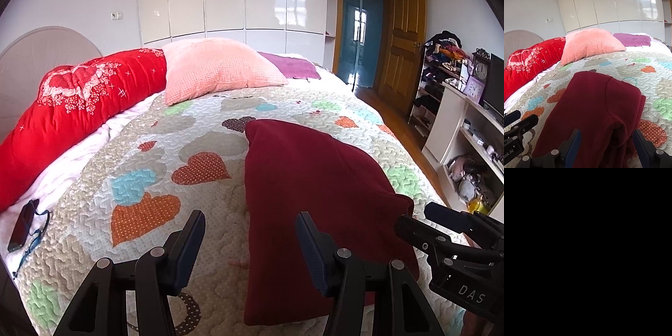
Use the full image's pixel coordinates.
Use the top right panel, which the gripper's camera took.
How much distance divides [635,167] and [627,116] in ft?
0.30

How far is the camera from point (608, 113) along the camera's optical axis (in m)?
0.16

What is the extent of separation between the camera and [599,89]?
8.97 inches

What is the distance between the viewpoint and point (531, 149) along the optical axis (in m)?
0.21

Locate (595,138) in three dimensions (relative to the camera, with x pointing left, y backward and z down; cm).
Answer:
(-0.9, -13.1, 7.5)

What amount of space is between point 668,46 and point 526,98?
276.9 centimetres

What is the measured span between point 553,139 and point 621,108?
139mm

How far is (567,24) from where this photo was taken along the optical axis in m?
2.20

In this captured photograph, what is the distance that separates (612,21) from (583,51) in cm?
160.9

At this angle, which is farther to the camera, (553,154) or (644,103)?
(644,103)

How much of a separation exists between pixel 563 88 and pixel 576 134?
0.33 m

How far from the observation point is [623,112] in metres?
0.17

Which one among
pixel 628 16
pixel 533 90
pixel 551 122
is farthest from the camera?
pixel 628 16

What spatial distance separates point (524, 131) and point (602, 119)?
0.12m

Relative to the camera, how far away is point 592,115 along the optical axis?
0.17 metres

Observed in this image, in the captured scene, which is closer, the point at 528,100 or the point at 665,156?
the point at 665,156

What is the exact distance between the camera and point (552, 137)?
6.81 inches

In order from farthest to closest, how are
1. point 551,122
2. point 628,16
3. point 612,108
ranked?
point 628,16
point 551,122
point 612,108

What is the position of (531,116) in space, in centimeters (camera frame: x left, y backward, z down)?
(9.1, -14.3, 4.6)

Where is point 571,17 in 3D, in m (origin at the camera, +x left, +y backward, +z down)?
(0.434, -2.056, -1.542)

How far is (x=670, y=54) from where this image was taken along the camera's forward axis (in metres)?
0.55

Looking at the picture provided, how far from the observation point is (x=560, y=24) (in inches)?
84.72

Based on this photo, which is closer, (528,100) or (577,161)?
(577,161)
